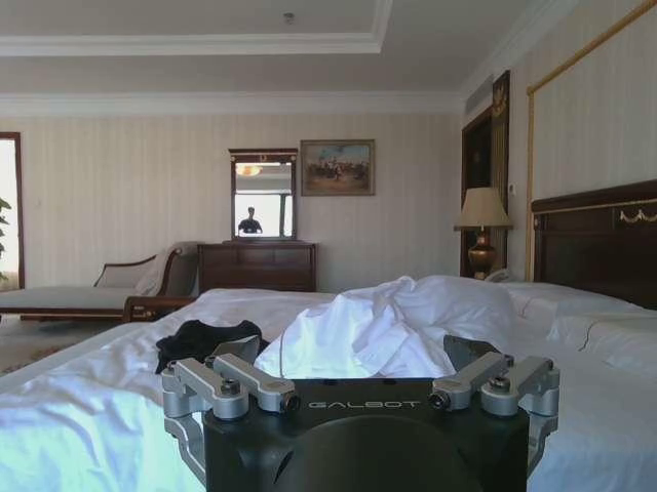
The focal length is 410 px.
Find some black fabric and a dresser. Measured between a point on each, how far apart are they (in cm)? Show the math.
Black fabric: pixel (197, 338), depth ≈ 114.5 cm
Dresser: pixel (274, 265), depth ≈ 392.1 cm
Gap in the image plane ≈ 19.7 cm
Depth gap = 392.1 − 114.5 = 277.6 cm
Total distance = √(gap in the image plane² + depth gap²) = √(19.7² + 277.6²) = 278.3 cm
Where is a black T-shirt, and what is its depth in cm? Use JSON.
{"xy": [249, 226], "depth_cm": 435.7}
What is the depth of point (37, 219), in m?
4.415
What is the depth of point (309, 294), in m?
2.302
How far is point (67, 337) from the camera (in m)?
3.704
